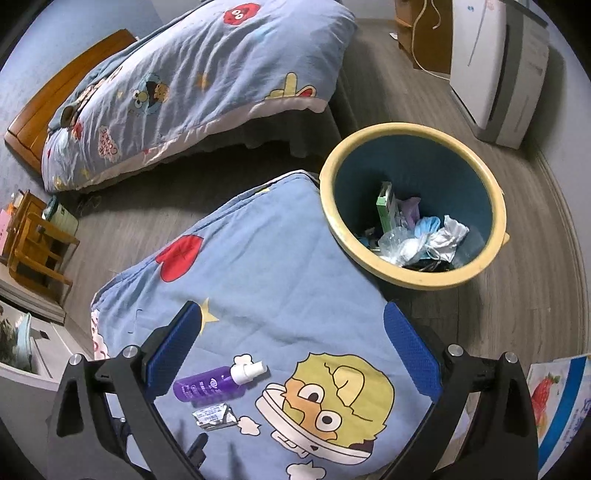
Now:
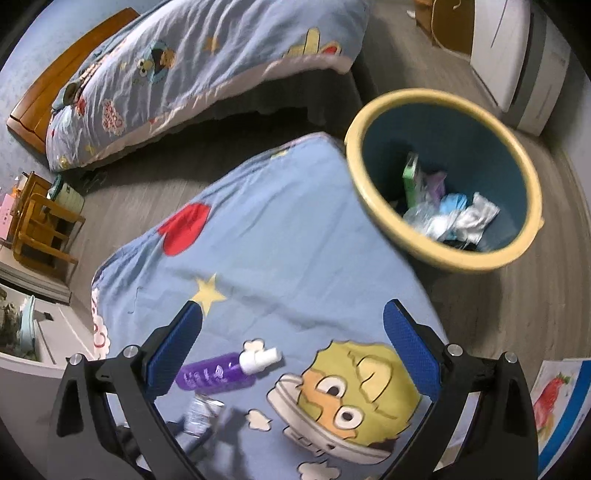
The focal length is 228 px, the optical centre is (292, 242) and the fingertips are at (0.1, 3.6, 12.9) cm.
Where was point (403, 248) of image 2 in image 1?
[372, 273]
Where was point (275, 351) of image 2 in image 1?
[261, 364]
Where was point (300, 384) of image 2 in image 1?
[284, 392]
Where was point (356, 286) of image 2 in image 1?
[330, 305]
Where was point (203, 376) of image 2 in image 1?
[199, 388]
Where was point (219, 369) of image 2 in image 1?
[213, 381]
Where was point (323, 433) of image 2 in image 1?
[306, 436]
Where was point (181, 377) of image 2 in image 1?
[179, 389]
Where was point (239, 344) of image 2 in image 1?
[230, 359]
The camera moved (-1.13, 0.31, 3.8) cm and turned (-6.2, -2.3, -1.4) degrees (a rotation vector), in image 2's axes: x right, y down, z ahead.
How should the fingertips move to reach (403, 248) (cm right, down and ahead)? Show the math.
Match in image 1: (372, 273)
Lens distortion: too large to triangulate
Depth ≈ 19.4 cm
Right of the camera ≈ 10.4 cm
Down from the camera ≈ 0.6 cm
From the fingertips = (right, down, depth) - fingertips = (10.4, 0.6, 19.4) - (0.1, 3.6, 12.9) = (10.3, -3.0, 6.5) cm
Is that point where the fingertips would close? no
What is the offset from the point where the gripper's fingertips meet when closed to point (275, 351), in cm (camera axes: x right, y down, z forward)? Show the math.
Match in image 1: (261, 364)
Lens distortion: too large to triangulate
Depth ≈ 19.4 cm
Right of the camera ≈ -1.6 cm
Down from the camera ≈ 10.2 cm
From the fingertips = (right, down, depth) - fingertips = (-1.6, 10.2, 19.4) - (0.1, 3.6, 12.9) = (-1.7, 6.6, 6.5) cm
Is that point where the fingertips would close? no
